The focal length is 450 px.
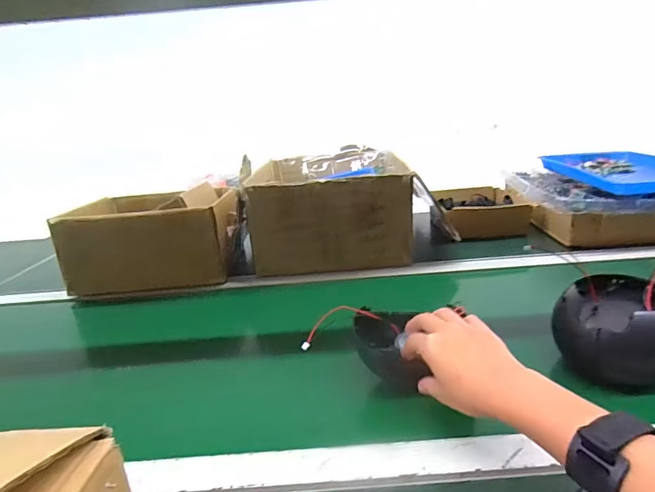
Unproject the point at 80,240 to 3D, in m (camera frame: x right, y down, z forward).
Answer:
(-0.432, -0.011, 0.826)

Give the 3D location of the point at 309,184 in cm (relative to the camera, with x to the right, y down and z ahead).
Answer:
(-3.0, -10.6, 78.5)

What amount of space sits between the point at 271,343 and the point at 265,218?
0.841 ft

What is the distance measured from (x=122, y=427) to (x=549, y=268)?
825 mm

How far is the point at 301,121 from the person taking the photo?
2023 millimetres

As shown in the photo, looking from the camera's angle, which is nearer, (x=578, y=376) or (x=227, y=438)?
(x=578, y=376)

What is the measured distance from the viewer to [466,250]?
3.483 ft

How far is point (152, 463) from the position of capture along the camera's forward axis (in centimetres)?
43.0

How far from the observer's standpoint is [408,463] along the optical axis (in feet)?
1.280

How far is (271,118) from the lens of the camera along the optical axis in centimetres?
199.2

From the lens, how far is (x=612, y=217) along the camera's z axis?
77.9 centimetres

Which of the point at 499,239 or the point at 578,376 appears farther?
the point at 499,239

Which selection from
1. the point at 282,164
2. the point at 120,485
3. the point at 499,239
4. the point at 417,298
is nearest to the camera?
the point at 120,485

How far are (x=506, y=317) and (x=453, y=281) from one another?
120 millimetres

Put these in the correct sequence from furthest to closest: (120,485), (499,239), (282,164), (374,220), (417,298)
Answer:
(282,164), (499,239), (417,298), (374,220), (120,485)

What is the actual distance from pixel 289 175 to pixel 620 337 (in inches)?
35.19

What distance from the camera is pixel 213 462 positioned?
0.429 m

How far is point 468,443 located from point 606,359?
0.165 meters

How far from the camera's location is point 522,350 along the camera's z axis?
830 millimetres

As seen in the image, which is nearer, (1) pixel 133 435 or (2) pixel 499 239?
(1) pixel 133 435

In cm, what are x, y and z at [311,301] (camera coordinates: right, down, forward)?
(-3.0, 11.1, 90.2)

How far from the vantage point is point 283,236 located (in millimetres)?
804

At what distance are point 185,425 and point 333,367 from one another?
29.2 centimetres
